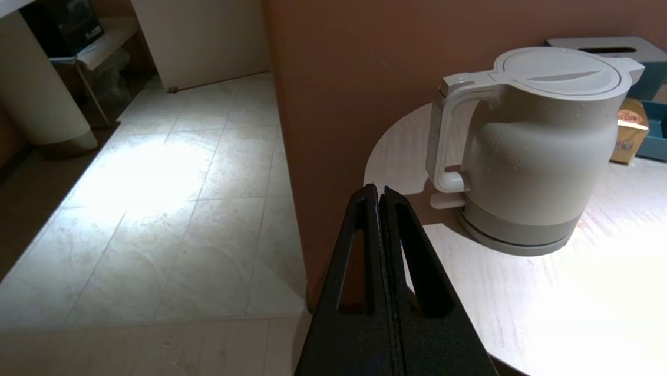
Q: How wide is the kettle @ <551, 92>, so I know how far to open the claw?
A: 18.4 cm
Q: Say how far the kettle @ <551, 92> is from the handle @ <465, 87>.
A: 7.5 cm
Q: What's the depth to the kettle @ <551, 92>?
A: 34.0 cm
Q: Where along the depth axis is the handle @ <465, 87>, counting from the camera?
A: 36.1 cm
